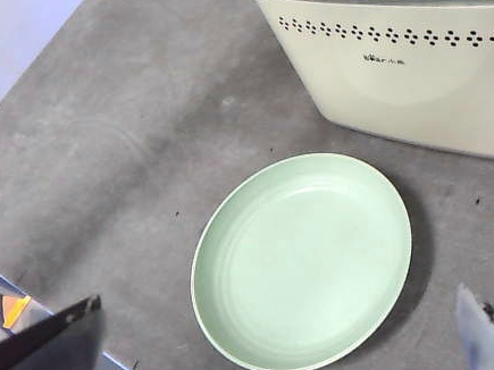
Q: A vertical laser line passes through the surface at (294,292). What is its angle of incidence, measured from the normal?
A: 2 degrees
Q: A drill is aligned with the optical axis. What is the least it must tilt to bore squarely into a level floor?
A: 44 degrees
